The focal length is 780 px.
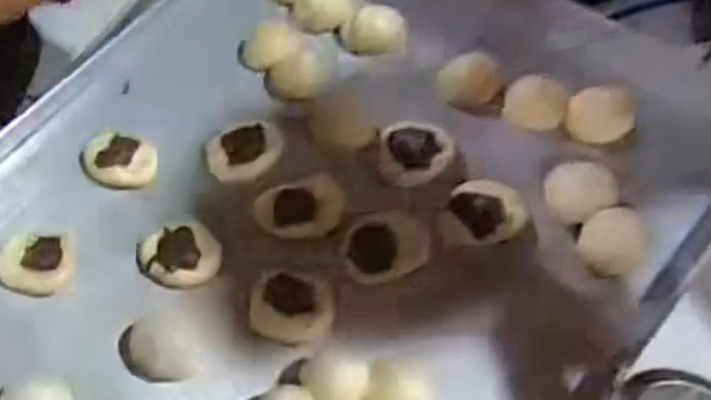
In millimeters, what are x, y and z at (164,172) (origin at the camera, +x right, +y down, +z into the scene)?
(-148, -23, 600)

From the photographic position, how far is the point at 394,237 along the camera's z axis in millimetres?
566

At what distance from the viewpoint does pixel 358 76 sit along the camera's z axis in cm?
64.8

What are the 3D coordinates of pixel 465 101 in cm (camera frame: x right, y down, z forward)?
(7.7, -7.2, 64.7)

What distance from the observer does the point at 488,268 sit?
0.564 m

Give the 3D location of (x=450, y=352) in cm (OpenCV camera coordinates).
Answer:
(6.0, 10.2, 53.9)

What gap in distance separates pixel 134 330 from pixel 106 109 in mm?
203

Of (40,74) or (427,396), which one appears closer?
(427,396)

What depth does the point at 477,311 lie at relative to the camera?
553 millimetres

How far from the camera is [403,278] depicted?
55.1cm

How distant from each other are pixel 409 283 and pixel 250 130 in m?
0.164

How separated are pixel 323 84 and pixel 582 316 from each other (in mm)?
254

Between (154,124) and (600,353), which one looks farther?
(154,124)

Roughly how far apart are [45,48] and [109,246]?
0.792 ft

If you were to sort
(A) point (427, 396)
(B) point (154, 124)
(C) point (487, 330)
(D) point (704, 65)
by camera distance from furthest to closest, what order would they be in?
1. (D) point (704, 65)
2. (B) point (154, 124)
3. (C) point (487, 330)
4. (A) point (427, 396)

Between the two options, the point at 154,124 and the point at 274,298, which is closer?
the point at 274,298

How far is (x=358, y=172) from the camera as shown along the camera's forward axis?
1.922ft

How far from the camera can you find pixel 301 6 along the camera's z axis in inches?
26.81

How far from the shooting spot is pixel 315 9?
0.677 meters

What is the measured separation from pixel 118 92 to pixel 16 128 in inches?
3.70

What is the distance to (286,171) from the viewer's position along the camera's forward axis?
0.579 m

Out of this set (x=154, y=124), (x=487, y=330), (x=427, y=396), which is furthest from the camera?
(x=154, y=124)

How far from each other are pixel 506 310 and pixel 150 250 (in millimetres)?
243
